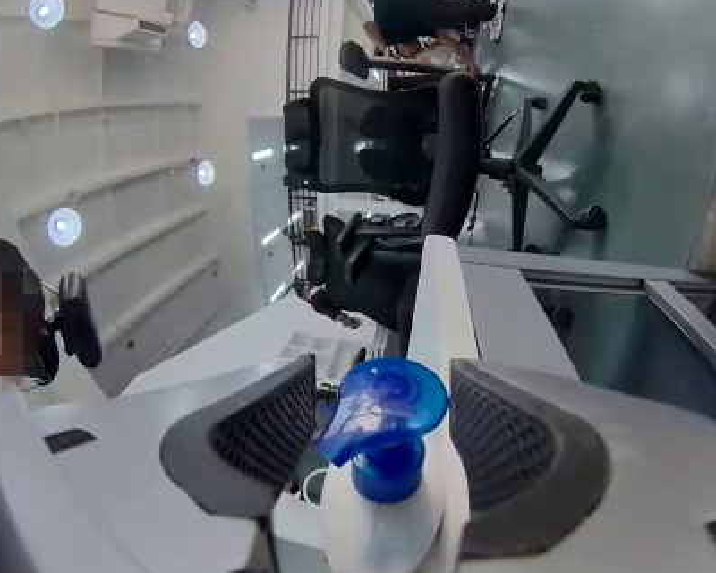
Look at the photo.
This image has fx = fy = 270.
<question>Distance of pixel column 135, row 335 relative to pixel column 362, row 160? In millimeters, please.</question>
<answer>Around 6413 mm</answer>
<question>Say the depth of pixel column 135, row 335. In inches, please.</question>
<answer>Around 198.3 in</answer>
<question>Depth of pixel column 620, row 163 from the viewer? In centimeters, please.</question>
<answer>Around 44.5 cm</answer>
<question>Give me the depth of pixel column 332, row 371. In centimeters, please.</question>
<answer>Around 323.3 cm</answer>
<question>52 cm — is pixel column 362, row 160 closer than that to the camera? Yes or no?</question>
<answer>No</answer>
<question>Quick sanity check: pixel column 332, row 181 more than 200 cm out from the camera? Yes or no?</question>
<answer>No</answer>
